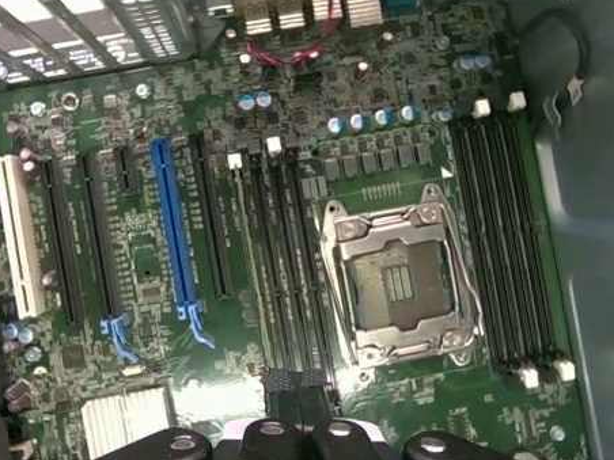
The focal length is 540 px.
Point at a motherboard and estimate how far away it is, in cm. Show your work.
Location: (194, 230)
Endpoints: (1, 326), (546, 223)
Size in pixels = √((546 − 1)² + (326 − 223)²) = 555 px
Actual size ≈ 31.0 cm
Depth = focal length × actual size ÷ size in pixels = 540 × 31.0 ÷ 555 = 30.2 cm
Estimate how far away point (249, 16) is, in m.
0.286
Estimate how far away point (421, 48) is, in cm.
30.7
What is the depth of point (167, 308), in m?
0.296
